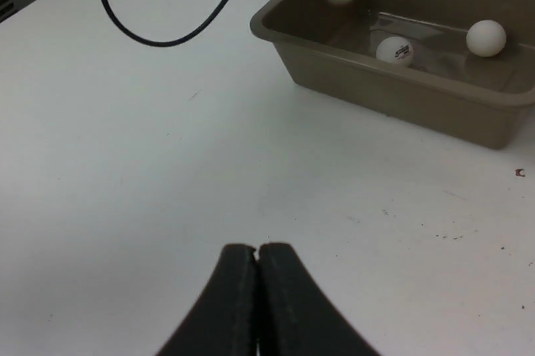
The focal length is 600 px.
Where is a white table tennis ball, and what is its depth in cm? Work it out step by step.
Position in the image: (487, 35)
Edges: (486, 20), (486, 57)
Size in pixels = 57 − 20 = 37 px
Actual size ≈ 3.9 cm
Depth = focal length × actual size ÷ size in pixels = 600 × 3.9 ÷ 37 = 63.2 cm
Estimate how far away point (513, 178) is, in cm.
54.6
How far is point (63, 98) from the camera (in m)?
0.77
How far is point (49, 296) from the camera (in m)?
0.55
